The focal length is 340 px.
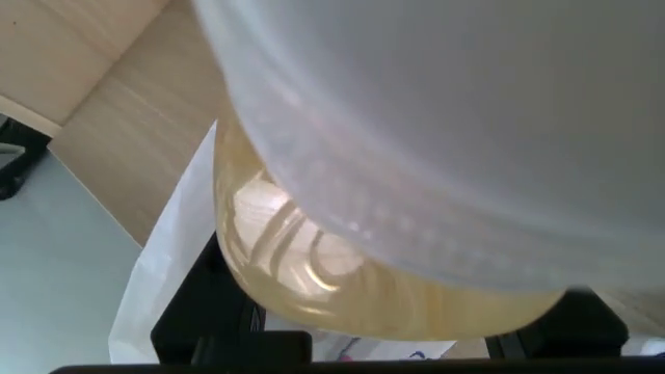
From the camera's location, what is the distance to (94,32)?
1.507 ft

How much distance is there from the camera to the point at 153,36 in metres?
0.498

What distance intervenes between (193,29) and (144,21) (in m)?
0.088

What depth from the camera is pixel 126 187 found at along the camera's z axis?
39.1 cm

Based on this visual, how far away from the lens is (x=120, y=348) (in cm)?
20.9

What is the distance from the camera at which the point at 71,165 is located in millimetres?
433

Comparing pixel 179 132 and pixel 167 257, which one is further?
pixel 179 132

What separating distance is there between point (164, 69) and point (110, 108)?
9.1 centimetres

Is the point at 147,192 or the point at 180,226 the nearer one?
the point at 180,226

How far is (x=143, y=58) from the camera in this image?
0.484m

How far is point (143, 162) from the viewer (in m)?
0.400

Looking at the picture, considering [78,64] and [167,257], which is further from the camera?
[78,64]

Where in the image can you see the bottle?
(311, 259)

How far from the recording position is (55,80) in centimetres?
45.3

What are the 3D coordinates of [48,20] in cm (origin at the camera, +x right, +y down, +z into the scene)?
(-35.3, -20.7, 41.9)

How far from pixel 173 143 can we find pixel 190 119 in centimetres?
3.6

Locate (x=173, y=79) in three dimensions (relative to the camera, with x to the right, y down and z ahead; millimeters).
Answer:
(-210, -141, 447)

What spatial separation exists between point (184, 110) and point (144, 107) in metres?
0.066
